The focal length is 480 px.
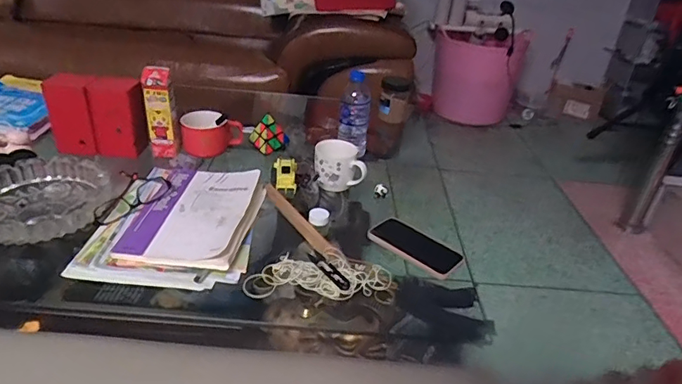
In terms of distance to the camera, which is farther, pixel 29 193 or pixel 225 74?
pixel 225 74

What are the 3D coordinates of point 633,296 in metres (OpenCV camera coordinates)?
(0.858, 0.307, 1.399)

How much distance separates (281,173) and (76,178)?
14.38 inches

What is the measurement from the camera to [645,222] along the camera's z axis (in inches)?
63.51

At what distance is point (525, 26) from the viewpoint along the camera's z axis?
2.632m

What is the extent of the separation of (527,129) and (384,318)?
6.769ft

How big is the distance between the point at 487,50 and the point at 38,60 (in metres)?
1.995

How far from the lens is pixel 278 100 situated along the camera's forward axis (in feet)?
7.266

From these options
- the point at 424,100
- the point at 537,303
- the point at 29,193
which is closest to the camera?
the point at 29,193

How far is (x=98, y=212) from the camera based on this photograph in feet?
2.519

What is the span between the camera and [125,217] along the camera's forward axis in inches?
30.27

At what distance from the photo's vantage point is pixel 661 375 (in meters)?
0.346

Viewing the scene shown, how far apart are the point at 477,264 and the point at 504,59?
1324mm

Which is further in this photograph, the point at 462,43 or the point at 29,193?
the point at 462,43

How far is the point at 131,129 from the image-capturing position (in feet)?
3.167

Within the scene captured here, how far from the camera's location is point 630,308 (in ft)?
4.442

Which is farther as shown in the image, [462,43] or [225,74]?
[462,43]

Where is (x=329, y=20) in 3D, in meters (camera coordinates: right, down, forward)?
(-0.045, -0.662, 1.833)

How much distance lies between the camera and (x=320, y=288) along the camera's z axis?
0.693m

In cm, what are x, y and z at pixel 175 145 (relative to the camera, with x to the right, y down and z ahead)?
(-34.6, -9.6, 99.5)

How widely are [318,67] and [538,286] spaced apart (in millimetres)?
1136

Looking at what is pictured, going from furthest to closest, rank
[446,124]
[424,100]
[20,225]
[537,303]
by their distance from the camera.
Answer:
[424,100] → [446,124] → [537,303] → [20,225]

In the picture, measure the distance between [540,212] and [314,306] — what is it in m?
1.151
